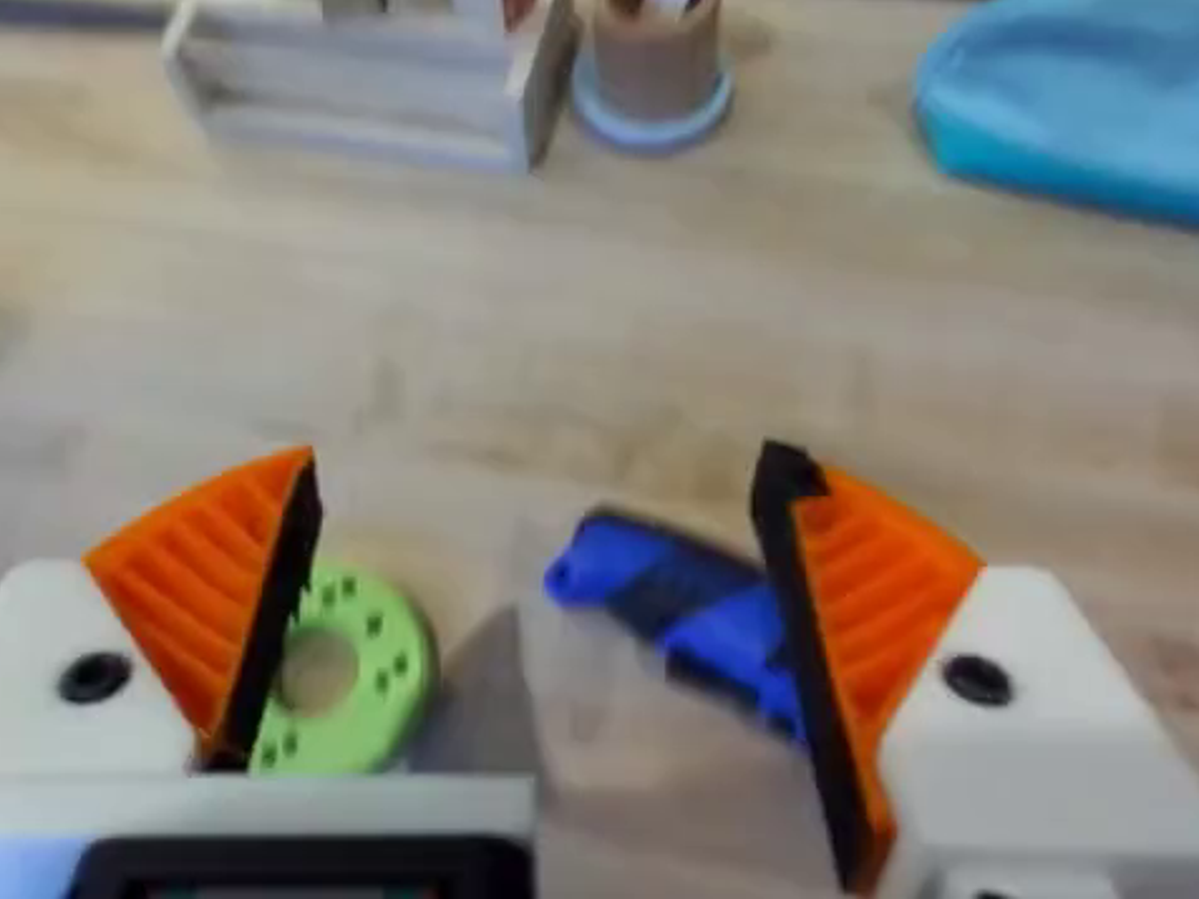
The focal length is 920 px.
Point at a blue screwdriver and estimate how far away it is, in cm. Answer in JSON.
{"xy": [678, 620], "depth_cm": 32.9}
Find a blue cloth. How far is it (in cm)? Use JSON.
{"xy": [1134, 107], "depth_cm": 39.0}
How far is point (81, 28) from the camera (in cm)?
53.1
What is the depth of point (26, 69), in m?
0.521
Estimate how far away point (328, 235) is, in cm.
45.4
